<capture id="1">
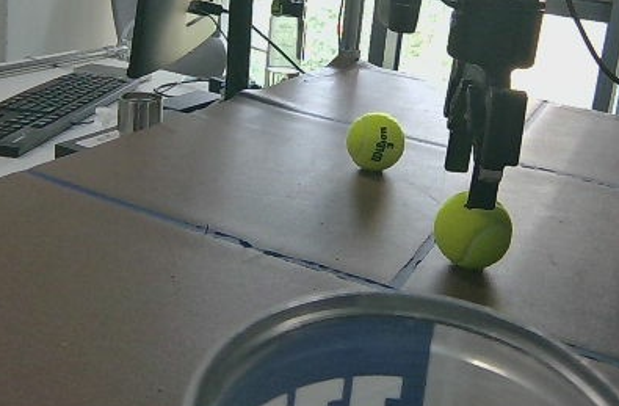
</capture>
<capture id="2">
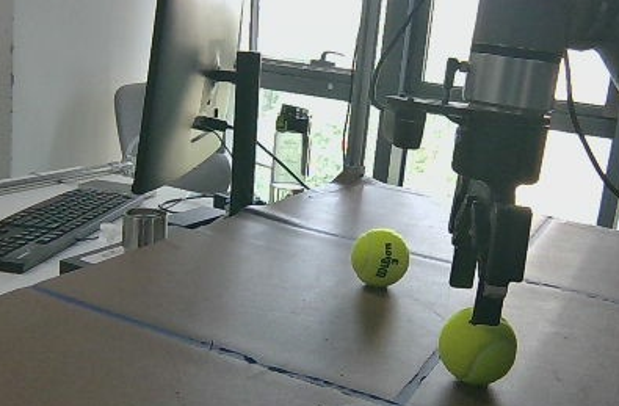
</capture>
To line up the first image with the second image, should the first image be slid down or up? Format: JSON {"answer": "down"}
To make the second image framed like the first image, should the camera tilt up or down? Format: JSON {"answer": "down"}
